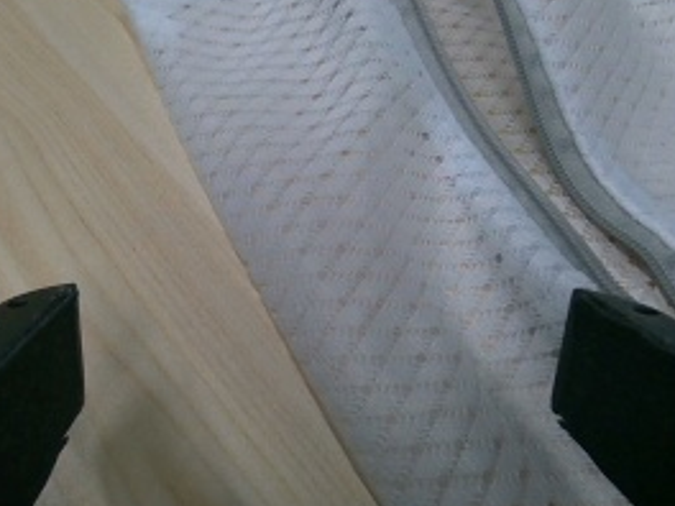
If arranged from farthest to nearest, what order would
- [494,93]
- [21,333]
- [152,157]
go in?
[494,93]
[152,157]
[21,333]

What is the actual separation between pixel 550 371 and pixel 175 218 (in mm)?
85

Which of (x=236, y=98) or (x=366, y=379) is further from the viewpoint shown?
(x=236, y=98)

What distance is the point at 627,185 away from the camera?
13.8cm

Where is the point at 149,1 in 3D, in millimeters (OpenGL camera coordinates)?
(-52, 70, -150)

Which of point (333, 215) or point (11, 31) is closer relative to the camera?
point (333, 215)

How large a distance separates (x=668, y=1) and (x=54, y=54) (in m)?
0.171

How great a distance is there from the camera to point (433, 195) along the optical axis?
0.134 meters

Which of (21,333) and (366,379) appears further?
(366,379)

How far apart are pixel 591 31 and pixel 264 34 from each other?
3.22 inches

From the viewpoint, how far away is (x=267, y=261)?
0.120m

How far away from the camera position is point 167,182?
12.8 centimetres

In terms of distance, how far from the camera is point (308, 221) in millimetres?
124

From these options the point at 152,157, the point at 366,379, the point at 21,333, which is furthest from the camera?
the point at 152,157

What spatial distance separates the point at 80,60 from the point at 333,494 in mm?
126

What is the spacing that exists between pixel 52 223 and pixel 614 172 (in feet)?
0.427

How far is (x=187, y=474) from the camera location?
0.098m

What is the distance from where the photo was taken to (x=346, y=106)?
137 millimetres

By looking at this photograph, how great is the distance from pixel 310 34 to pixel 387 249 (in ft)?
0.211

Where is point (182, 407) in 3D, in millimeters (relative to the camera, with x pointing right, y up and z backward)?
(-30, -30, -103)

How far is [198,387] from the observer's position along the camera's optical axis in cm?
10.5

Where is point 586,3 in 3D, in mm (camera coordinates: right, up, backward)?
(61, 62, -148)

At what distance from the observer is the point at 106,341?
107 mm
